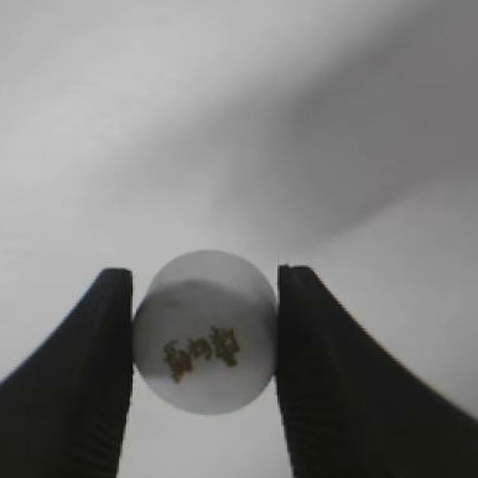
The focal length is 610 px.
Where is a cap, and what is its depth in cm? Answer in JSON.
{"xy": [207, 332], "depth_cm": 11.5}
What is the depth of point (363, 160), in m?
0.15
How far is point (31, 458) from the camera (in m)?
0.06
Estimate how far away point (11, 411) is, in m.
0.07
